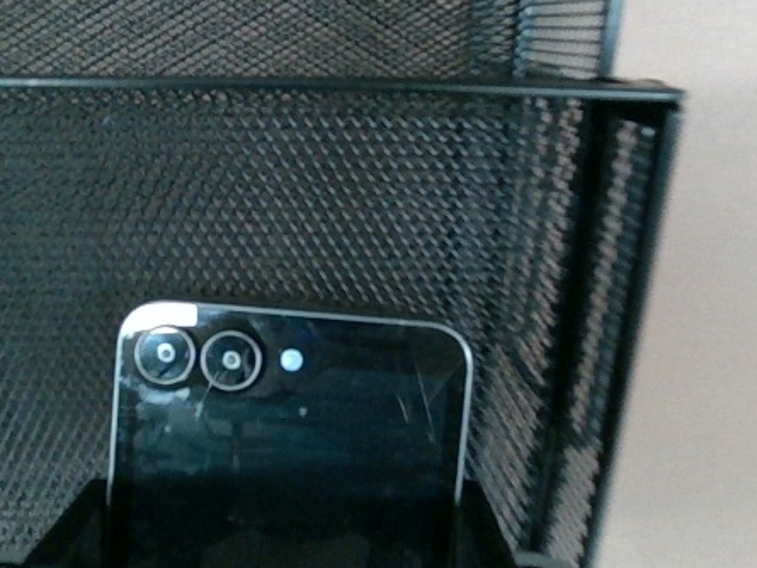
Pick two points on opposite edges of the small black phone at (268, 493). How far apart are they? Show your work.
Actual size ≈ 7.3 cm
Opposite edges: (110, 484), (458, 504)
Apparent size = √((458 − 110)² + (504 − 484)²) = 349 px
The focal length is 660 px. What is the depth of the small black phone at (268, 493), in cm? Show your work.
Depth = focal length × actual size / apparent size = 660 × 7.3 / 349 = 13.8 cm
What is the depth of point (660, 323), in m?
0.30
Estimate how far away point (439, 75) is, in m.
0.26
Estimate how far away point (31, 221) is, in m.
0.26
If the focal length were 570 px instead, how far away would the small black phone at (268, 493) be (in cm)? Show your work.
Depth = focal length × actual size / apparent size = 570 × 7.3 / 349 = 11.9 cm
